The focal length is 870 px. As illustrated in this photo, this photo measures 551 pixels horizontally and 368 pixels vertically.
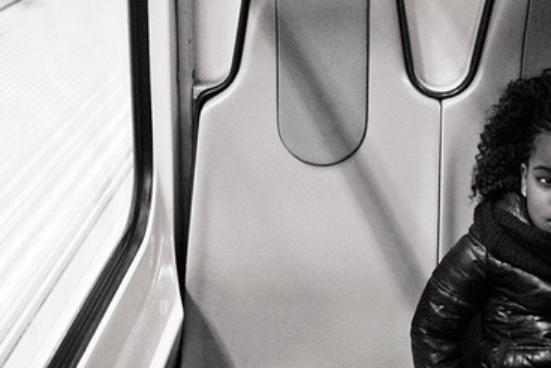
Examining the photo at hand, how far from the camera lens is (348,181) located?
79.0 inches

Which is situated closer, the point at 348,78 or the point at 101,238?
the point at 348,78

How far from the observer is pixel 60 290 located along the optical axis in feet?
6.85

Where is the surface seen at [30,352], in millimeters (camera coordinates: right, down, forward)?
(-498, 343, 1790)

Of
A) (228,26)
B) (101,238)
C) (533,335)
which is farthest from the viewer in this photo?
(101,238)

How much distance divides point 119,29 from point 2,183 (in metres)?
1.13

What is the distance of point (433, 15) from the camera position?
1990mm

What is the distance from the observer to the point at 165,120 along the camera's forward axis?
2.06m

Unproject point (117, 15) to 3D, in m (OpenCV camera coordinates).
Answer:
(-0.41, -0.43, 2.25)

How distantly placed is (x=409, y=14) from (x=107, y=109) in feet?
6.11

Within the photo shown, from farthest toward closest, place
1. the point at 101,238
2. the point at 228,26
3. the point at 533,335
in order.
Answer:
the point at 101,238 > the point at 228,26 > the point at 533,335

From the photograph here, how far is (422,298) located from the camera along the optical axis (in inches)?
71.9

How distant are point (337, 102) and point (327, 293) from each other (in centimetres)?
45

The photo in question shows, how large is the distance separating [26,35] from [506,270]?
164 inches

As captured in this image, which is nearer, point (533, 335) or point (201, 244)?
point (533, 335)

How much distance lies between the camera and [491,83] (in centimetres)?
195

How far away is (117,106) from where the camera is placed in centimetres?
346

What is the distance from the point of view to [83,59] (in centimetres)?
414

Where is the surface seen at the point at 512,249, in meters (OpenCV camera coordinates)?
(0.46, 0.13, 1.70)

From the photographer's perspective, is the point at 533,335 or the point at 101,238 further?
the point at 101,238

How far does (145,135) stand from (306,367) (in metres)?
0.68

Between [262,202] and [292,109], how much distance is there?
227 millimetres

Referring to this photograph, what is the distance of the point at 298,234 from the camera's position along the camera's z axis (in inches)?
80.1
